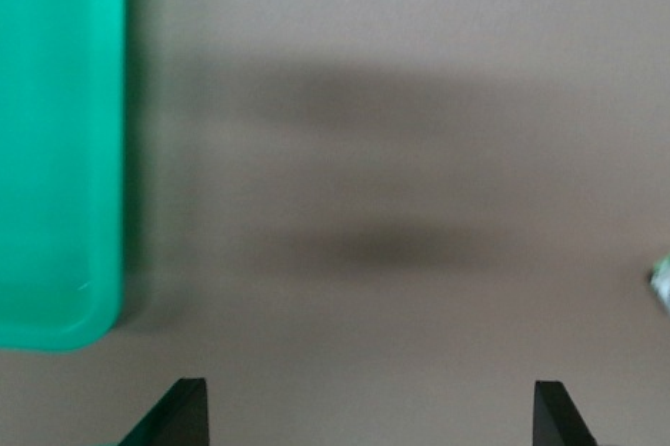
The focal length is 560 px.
(1) alignment move for the green tray located at (25, 90)? Use a full sentence.
Solution: The horizontal and vertical correction to target the green tray located at (25, 90) is 187 millimetres left and 99 millimetres up.
(2) distance from camera to the green tray located at (25, 90)? Use a full sentence.
Solution: Along the camera's viewing axis, the green tray located at (25, 90) is 282 millimetres out.
